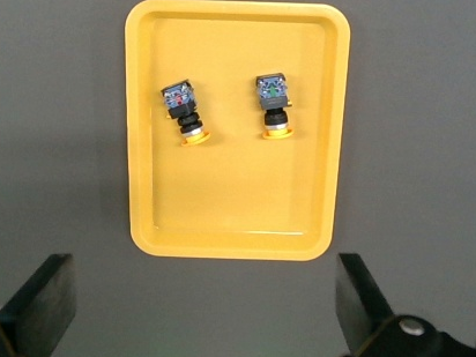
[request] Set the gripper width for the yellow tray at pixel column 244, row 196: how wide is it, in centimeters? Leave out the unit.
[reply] 26.2
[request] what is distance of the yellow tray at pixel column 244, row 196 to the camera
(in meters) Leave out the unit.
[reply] 0.605
